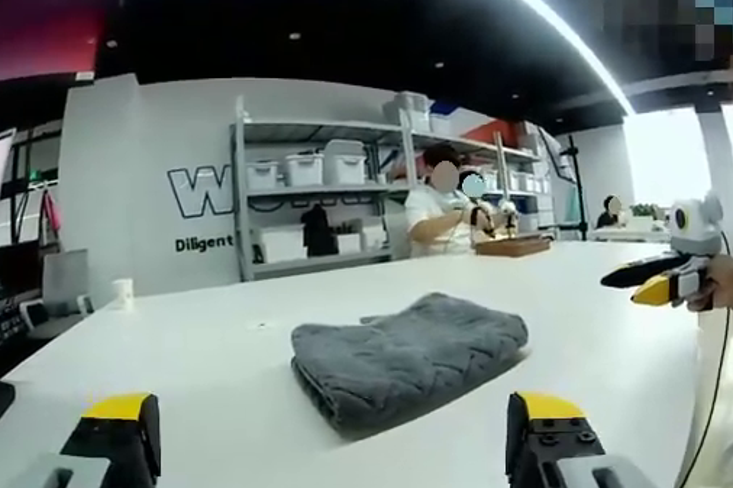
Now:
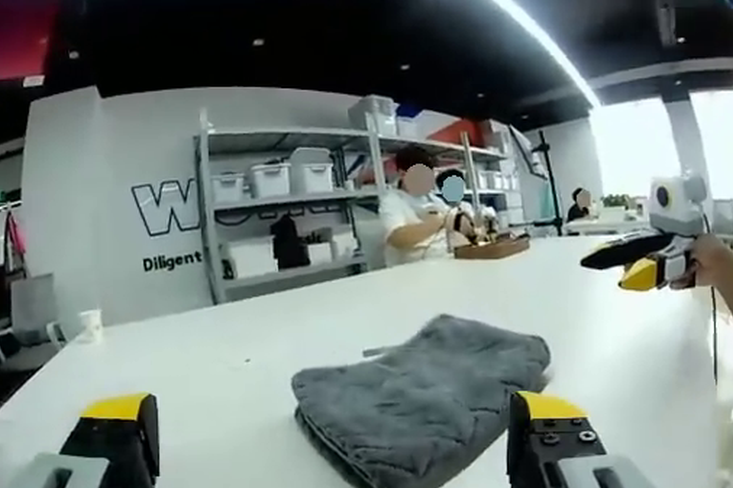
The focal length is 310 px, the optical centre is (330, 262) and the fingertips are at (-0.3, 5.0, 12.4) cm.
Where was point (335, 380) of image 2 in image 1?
[328, 334]
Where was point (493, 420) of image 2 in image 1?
[455, 377]
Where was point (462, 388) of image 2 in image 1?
[434, 349]
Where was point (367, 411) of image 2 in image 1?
[345, 357]
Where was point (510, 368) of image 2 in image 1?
[483, 338]
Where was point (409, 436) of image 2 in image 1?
[373, 376]
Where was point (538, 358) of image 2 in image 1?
[513, 335]
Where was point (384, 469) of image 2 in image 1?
[344, 396]
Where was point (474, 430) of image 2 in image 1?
[434, 381]
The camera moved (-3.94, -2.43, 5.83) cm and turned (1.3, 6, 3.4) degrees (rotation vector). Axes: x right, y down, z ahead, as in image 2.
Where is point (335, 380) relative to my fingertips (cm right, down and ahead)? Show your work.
Match in image 1: (328, 334)
Lens distortion: too large to triangulate
Depth ≈ 29.6 cm
Right of the camera ≈ 0.5 cm
Down from the camera ≈ 11.9 cm
From the fingertips = (right, down, depth) - fingertips = (0.5, 11.9, 29.6) - (-0.3, 5.0, 12.4) = (0.8, 6.9, 17.2) cm
Between the fingers? no
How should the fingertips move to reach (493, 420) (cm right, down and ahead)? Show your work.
Match in image 1: (455, 377)
Lens distortion: too large to triangulate
Depth ≈ 20.6 cm
Right of the camera ≈ 13.4 cm
Down from the camera ≈ 13.1 cm
From the fingertips = (right, down, depth) - fingertips = (13.4, 13.1, 20.6) - (-0.3, 5.0, 12.4) = (13.7, 8.1, 8.2) cm
Between the fingers? no
